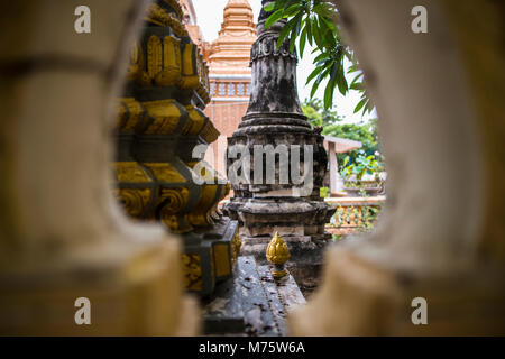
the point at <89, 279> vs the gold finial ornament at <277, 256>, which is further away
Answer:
The gold finial ornament at <277, 256>.
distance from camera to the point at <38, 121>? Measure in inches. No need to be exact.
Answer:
Approximately 21 in.
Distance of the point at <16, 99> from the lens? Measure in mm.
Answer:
Approximately 525 mm.
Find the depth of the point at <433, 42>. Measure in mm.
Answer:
Approximately 549 mm.
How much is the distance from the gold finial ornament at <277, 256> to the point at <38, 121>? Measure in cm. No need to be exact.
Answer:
Approximately 129 cm.
